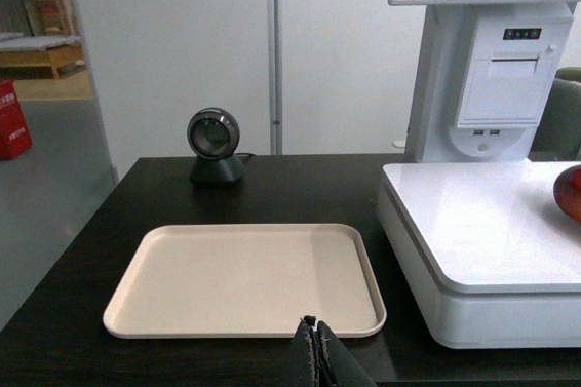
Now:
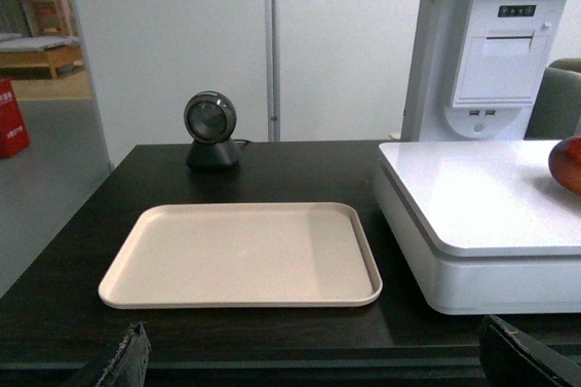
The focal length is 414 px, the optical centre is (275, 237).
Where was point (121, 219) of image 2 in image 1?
[125, 239]
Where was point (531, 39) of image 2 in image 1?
[536, 61]
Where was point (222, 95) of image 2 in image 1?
[225, 112]
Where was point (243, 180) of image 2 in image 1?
[247, 197]
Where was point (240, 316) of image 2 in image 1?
[244, 346]
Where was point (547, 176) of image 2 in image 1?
[551, 203]
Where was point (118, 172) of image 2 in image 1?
[122, 188]
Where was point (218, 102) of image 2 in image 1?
[221, 118]
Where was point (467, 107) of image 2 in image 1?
[471, 127]
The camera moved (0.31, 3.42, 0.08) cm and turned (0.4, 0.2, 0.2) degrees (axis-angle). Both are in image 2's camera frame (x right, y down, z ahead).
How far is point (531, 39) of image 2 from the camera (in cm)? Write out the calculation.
Match in image 1: (536, 61)
Lens distortion: small
Without the rotation = (536, 61) rotated by (-0.4, -0.2, -0.2) degrees = (533, 64)
Parallax in y = 64 - 39 = 25 px
Pixels from centre = 64 - 237 = -173 px
Depth = (focal length · move down - pixels from centre · move ahead) / parallax = (414 · 3.42 - (-173) · 0.08) / 25 = (1415.88 - (-13.84)) / 25 = 1429.72 / 25 = 57.2 cm
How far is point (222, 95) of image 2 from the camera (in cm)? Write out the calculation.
Match in image 1: (225, 112)
Lens distortion: small
Without the rotation = (225, 112) rotated by (-0.4, -0.2, -0.2) degrees = (223, 115)
Parallax in y = 115 - 95 = 20 px
Pixels from centre = 115 - 237 = -122 px
Depth = (focal length · move down - pixels from centre · move ahead) / parallax = (414 · 3.42 - (-122) · 0.08) / 20 = (1415.88 - (-9.76)) / 20 = 1425.64 / 20 = 71.3 cm
